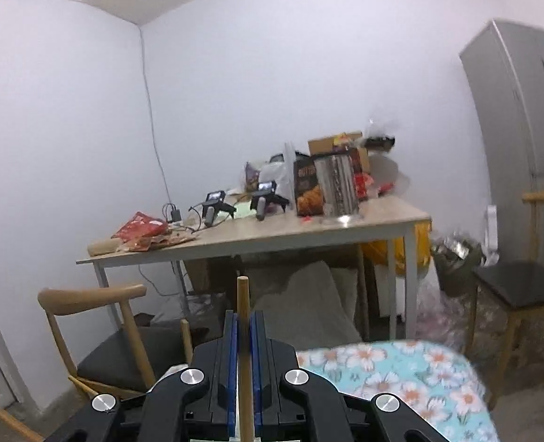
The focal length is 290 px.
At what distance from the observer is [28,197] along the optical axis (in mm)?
1139

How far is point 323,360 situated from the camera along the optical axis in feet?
1.54

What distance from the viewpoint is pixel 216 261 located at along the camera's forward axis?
5.767ft

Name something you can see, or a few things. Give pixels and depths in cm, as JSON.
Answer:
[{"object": "wooden chopstick", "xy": [246, 433], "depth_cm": 10.3}, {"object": "floral tablecloth", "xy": [405, 377], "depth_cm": 39.0}]

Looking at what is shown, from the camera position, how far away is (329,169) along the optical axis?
715 mm

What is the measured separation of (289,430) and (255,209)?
1157 millimetres

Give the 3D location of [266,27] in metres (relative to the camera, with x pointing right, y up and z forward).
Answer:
(-0.009, 1.528, 1.904)

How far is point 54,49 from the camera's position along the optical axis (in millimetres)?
1276

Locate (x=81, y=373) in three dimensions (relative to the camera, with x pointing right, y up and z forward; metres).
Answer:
(-0.598, -0.472, 0.673)

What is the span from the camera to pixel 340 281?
130.1 centimetres

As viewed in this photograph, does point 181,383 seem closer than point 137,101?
Yes

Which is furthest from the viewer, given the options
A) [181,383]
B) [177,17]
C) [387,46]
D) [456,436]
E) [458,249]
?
[177,17]

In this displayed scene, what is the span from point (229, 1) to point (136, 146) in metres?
1.50

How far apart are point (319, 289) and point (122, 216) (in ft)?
4.69

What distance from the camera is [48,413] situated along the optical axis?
0.88 meters

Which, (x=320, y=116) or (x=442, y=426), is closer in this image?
(x=442, y=426)

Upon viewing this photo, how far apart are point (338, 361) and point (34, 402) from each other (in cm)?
154.2

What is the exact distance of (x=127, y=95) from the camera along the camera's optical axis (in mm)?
2013
